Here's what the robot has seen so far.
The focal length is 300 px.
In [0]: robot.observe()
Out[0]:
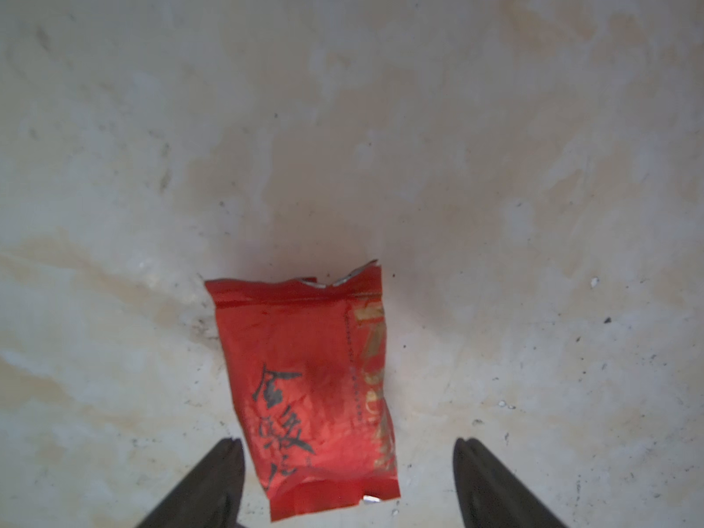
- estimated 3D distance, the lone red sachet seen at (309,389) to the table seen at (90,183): 0.089 metres.
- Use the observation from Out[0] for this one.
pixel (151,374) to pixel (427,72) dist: 0.138 metres.
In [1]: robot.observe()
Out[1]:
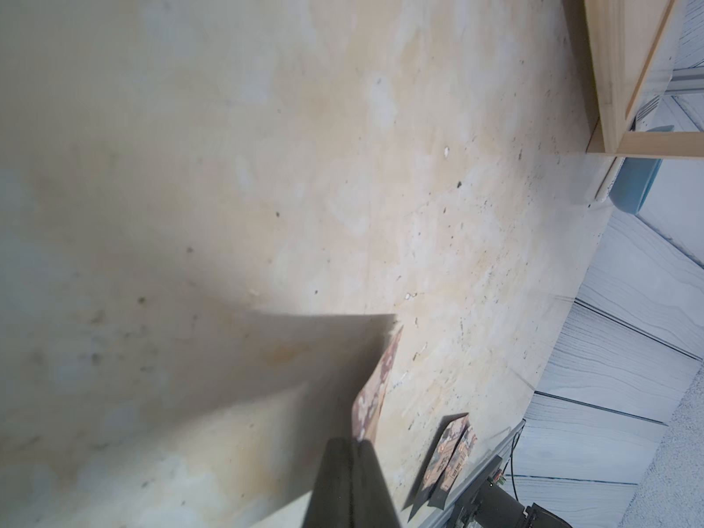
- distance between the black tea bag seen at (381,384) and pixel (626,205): 0.527 metres.
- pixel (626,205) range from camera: 0.460 metres.
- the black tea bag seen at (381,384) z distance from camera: 0.135 metres.
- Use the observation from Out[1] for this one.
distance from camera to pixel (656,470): 0.584 metres.
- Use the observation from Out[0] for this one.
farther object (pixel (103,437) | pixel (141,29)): Pixel (103,437).
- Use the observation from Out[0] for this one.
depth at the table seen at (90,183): 0.087 metres.
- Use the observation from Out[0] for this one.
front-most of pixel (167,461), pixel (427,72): Pixel (427,72).
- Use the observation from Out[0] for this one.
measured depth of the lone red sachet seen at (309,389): 0.092 metres.
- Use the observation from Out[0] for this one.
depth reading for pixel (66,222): 0.089 metres.
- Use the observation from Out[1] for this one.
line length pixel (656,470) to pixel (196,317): 0.897 metres.
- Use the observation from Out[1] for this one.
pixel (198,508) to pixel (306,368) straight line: 0.054 metres.
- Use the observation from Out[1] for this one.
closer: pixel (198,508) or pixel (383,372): Pixel (198,508).
